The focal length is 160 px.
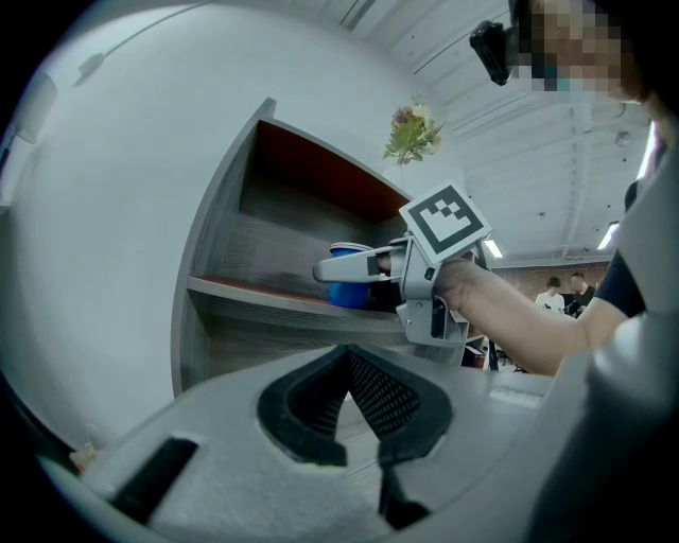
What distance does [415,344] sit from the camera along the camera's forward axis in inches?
18.18

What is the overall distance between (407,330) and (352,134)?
507 mm

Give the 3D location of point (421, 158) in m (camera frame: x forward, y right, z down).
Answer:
(0.354, 0.215, -0.303)

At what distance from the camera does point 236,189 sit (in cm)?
18.6

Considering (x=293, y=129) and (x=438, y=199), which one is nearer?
(x=438, y=199)

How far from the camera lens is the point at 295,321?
0.284 meters

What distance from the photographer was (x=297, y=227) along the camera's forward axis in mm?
297

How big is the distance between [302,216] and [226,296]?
0.709 feet

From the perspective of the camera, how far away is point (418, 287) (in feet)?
0.443

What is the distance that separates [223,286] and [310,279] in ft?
0.597

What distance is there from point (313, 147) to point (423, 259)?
20.4 cm

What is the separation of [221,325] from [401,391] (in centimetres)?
28.2

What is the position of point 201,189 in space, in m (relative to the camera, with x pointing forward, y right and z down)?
(0.208, -0.247, -0.142)

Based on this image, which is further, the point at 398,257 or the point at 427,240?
the point at 398,257

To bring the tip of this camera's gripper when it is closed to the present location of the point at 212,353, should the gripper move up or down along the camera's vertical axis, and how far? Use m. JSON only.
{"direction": "down", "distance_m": 0.089}

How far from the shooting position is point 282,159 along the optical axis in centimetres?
21.7

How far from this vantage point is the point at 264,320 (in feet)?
0.845

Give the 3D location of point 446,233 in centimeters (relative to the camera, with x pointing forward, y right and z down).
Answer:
(12.2, 8.9, -3.2)

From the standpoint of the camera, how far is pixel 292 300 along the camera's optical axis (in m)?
0.165

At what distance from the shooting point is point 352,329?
13.65 inches

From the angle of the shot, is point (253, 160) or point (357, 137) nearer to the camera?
point (253, 160)

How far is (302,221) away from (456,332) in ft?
0.995

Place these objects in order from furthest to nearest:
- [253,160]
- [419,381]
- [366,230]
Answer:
[366,230] > [253,160] > [419,381]

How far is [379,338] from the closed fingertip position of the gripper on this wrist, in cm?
31.5

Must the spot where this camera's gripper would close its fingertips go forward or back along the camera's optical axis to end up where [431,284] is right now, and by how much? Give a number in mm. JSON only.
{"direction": "forward", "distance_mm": 20}

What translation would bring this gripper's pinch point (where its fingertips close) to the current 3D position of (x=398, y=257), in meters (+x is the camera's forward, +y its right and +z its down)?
(0.048, 0.049, -0.067)

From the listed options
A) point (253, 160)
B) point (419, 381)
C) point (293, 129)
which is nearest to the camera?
point (419, 381)
